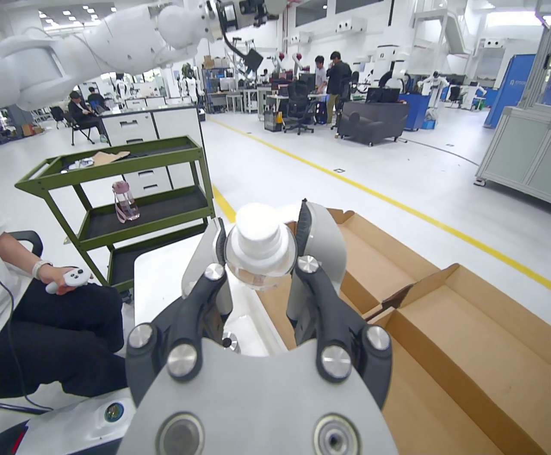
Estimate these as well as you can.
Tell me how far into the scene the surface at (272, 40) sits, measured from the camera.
5.62 metres
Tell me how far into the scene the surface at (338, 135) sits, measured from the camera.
3.70 metres
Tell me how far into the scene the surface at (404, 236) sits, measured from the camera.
1.47 metres
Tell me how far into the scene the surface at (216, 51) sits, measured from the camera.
5.30 metres
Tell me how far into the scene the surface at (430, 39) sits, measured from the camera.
4.29 metres
